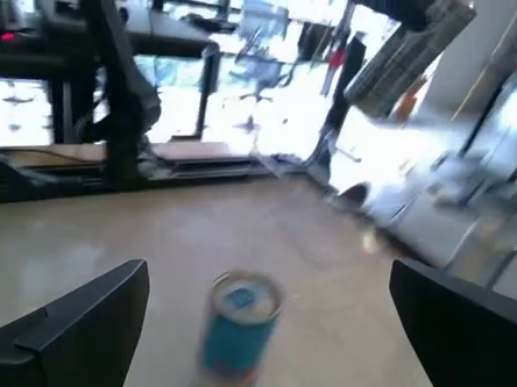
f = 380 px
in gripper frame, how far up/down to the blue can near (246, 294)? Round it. down: 4 in
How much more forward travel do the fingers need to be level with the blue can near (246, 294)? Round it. ~5 in
